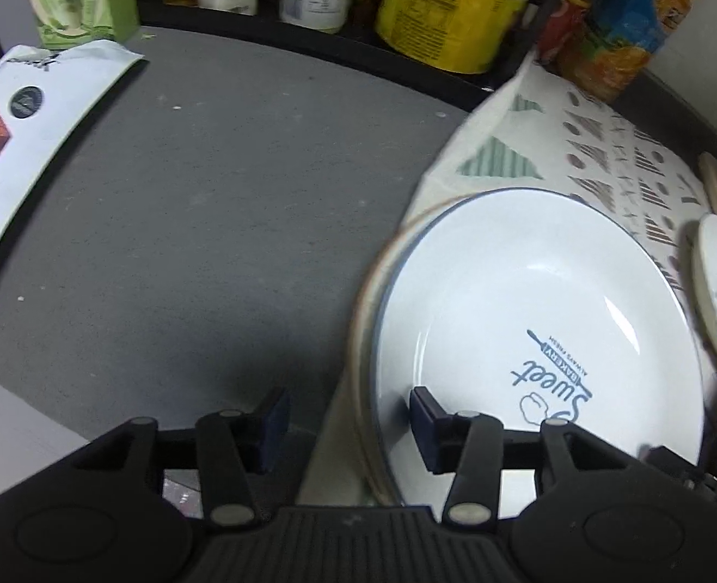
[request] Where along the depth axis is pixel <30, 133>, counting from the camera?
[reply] 0.18 m.
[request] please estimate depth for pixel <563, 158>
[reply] 0.29 m.
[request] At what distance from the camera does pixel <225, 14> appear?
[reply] 0.26 m.
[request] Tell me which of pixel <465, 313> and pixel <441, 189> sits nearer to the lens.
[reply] Pixel <465, 313>.
